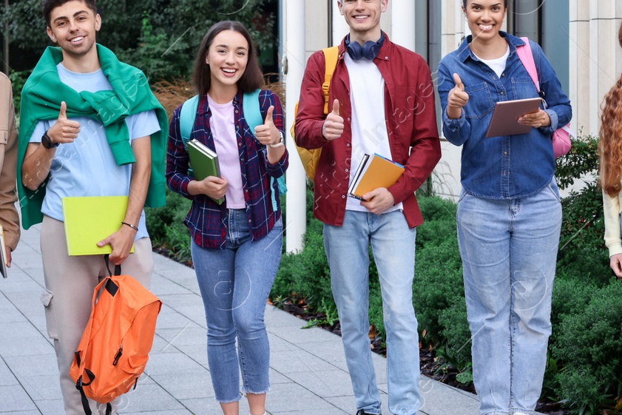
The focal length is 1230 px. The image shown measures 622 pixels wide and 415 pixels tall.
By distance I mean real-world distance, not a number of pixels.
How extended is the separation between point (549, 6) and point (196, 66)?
815cm

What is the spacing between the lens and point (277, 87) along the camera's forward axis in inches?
706

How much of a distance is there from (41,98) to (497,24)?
2.02 m

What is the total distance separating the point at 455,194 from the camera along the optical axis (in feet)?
40.1

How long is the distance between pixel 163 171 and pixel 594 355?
7.64 feet

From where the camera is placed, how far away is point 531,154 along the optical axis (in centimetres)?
547

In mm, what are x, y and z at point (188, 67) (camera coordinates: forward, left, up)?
(23130, 2283, 2619)

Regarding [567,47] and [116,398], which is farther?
[567,47]

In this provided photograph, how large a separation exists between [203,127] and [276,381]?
233 centimetres

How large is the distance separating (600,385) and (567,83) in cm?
691

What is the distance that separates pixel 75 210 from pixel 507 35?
2112 millimetres

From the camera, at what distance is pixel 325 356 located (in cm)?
797

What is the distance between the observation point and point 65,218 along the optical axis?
5.11 metres

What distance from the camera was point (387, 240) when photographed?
5.46m

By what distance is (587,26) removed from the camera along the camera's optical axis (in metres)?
11.4

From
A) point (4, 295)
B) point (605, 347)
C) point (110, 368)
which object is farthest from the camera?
point (4, 295)

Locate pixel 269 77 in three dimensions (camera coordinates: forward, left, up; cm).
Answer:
(2188, 74, 231)

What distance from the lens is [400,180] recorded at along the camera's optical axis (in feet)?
17.7

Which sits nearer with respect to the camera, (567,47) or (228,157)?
(228,157)

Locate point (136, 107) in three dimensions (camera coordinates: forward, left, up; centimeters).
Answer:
(521, 73, 42)

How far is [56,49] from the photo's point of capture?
539 cm

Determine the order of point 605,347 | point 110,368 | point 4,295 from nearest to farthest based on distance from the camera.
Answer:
1. point 110,368
2. point 605,347
3. point 4,295
